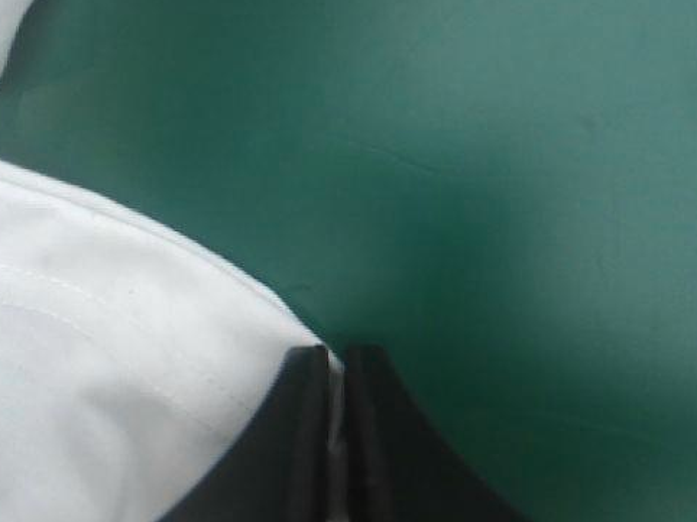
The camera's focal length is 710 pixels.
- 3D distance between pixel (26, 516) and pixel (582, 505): 9.1 centimetres
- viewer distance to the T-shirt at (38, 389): 12.3 centimetres
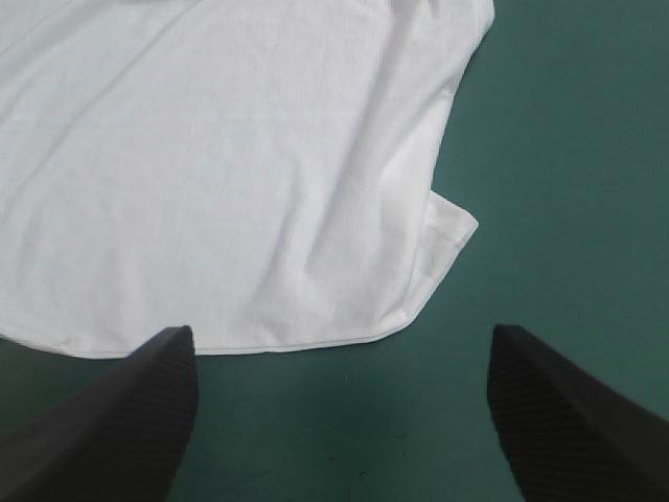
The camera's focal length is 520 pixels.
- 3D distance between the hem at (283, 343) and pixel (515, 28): 28.6 centimetres
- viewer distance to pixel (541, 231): 34.7 centimetres
